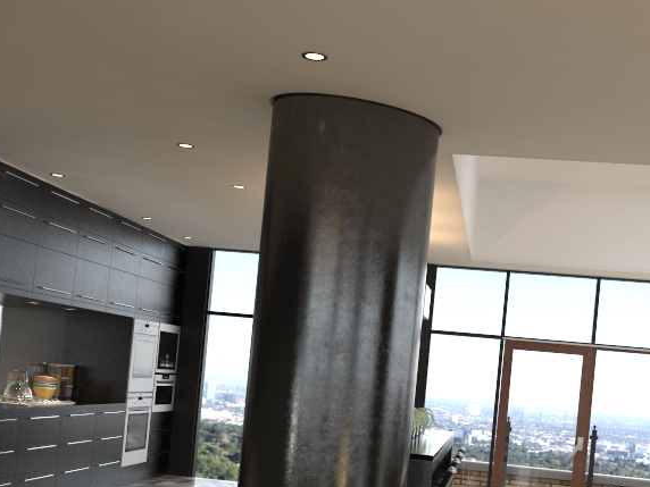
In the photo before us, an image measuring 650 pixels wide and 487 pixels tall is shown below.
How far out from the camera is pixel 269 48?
13.1 feet

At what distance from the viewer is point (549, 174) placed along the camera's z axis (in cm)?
983

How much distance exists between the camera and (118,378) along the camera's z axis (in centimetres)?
949

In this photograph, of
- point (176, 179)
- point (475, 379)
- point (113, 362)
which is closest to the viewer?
point (176, 179)

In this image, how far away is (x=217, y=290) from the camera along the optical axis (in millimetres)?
11042

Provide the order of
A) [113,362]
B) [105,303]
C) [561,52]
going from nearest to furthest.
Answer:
[561,52], [105,303], [113,362]

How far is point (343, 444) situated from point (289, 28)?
1804 millimetres

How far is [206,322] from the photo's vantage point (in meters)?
11.0

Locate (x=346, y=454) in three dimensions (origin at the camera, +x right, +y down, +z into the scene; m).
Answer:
(0.09, 0.94, 4.41)

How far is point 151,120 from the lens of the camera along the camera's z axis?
537 cm

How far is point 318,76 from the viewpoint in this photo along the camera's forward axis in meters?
4.29

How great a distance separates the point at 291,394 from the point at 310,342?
246 millimetres

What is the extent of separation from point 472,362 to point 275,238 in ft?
20.8

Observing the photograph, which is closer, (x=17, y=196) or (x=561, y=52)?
(x=561, y=52)

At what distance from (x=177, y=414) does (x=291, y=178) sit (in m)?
6.80

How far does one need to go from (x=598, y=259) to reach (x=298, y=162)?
5989 millimetres

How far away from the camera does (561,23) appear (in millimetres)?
3422

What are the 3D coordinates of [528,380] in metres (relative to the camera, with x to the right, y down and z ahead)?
(2.11, 1.42, 10.27)

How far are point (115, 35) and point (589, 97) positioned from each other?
1.91 m

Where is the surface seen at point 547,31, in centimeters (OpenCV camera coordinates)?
(75, -71, 351)

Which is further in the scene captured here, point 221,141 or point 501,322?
point 501,322

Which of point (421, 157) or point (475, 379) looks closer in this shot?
point (421, 157)

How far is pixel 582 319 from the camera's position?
33.9ft
